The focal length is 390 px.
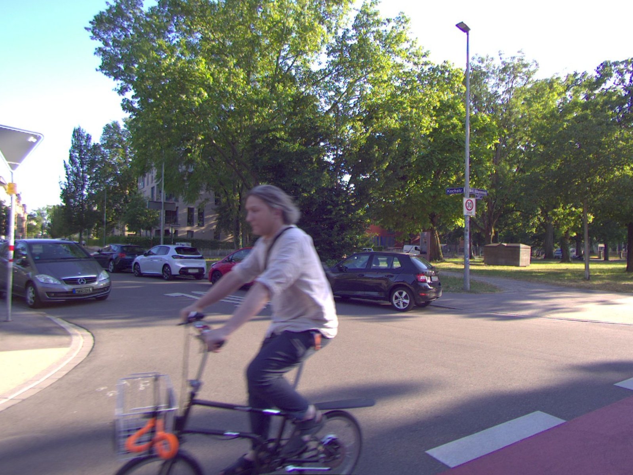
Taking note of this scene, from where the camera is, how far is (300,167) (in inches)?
767

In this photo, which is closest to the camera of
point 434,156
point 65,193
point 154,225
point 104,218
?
point 434,156

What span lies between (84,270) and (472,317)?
9352 millimetres

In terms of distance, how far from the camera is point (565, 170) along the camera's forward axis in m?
18.7

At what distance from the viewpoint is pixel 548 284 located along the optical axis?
1462 cm

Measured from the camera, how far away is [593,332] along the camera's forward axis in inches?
283

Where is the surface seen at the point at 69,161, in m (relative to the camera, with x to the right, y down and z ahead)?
(-26.92, -7.98, 42.33)

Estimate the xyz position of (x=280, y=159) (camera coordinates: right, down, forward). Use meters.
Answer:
(-1.95, -4.08, 21.14)

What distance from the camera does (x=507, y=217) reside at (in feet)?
236

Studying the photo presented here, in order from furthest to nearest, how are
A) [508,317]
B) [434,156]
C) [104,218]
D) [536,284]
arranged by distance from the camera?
[104,218]
[434,156]
[536,284]
[508,317]

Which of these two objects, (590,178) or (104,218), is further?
(104,218)

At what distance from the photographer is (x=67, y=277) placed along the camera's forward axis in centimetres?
944

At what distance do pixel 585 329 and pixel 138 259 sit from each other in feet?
54.1

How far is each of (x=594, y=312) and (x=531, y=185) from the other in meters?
9.53

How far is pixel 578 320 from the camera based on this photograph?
28.2 feet

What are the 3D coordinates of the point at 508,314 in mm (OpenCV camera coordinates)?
(4481, 1741, 9128)

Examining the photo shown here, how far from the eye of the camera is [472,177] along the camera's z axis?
24816mm

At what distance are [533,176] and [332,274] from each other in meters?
17.5

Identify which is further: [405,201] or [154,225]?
[154,225]

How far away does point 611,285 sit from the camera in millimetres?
14356

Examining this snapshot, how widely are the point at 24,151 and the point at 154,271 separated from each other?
38.9ft

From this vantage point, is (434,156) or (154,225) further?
(154,225)

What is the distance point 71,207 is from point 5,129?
41780mm
